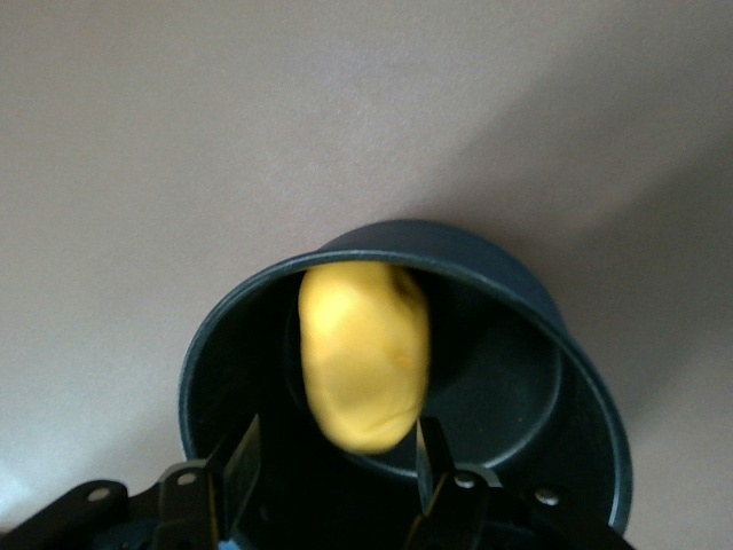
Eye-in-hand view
Teleop check: in the wrist view, should I jog up or down to line up with the potato located at (x=364, y=354), and how far?
Answer: Moving 30 millimeters up aligns it.
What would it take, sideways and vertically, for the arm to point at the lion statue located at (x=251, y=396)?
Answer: This photo doesn't show any lion statue.
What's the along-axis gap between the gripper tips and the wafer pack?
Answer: This photo doesn't show any wafer pack.
